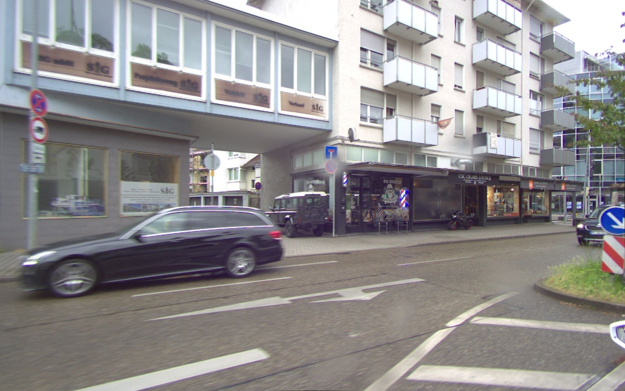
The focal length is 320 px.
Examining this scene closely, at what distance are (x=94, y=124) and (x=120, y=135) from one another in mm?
846

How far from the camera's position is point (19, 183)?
979 cm

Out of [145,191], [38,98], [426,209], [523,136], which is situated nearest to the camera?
[38,98]

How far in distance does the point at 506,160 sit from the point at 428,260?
61.5 ft

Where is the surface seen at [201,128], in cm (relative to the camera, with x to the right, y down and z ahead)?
(-579, -338, 1633)

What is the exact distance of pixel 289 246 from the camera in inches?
297

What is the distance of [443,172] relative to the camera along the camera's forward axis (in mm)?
19254

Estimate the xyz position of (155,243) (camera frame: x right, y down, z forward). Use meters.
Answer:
(-2.99, 0.82, 6.01)

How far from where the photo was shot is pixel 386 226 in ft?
57.1

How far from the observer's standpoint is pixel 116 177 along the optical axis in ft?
38.6

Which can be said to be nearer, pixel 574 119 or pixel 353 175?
pixel 574 119

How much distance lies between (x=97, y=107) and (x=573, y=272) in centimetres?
1415

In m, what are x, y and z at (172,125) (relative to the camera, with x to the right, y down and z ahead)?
(-5.94, -2.88, 13.36)

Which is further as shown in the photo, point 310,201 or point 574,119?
point 310,201

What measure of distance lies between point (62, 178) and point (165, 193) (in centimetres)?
369

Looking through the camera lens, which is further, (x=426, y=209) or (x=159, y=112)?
(x=426, y=209)

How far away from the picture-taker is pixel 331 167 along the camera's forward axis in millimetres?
14790

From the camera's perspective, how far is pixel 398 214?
17122mm

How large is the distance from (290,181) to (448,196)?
31.6ft

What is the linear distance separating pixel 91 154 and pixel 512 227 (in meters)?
22.4

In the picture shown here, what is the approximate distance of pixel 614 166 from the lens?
120 ft

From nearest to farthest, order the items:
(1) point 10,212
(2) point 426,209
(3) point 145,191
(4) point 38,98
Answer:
1. (4) point 38,98
2. (1) point 10,212
3. (3) point 145,191
4. (2) point 426,209

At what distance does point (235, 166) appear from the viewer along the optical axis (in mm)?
40462
